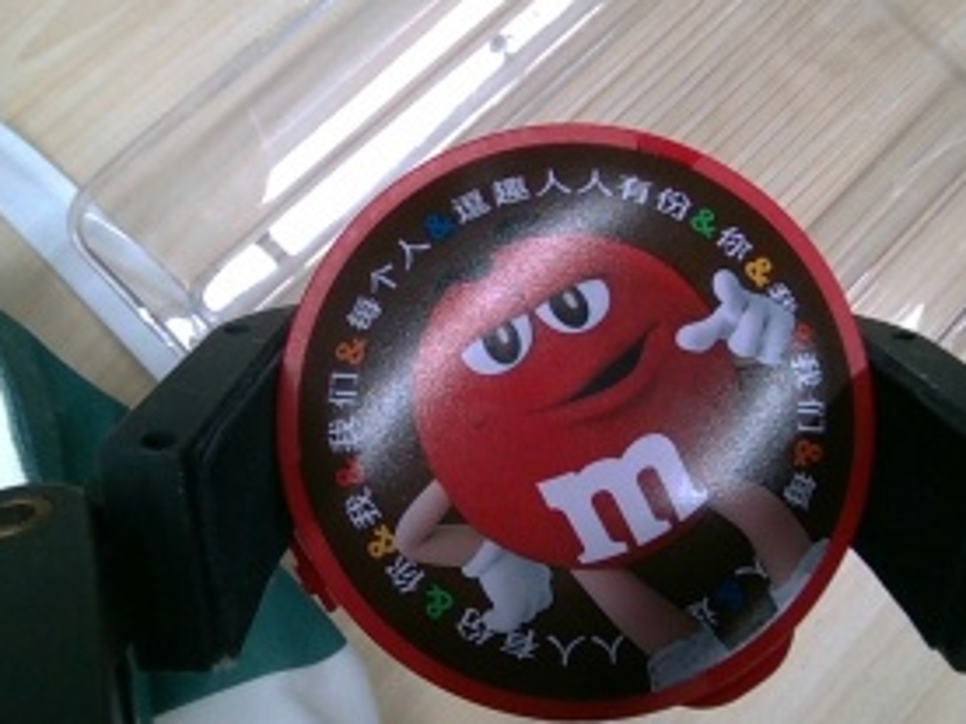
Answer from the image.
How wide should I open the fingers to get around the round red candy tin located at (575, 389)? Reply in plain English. My estimate is 2.3 in.
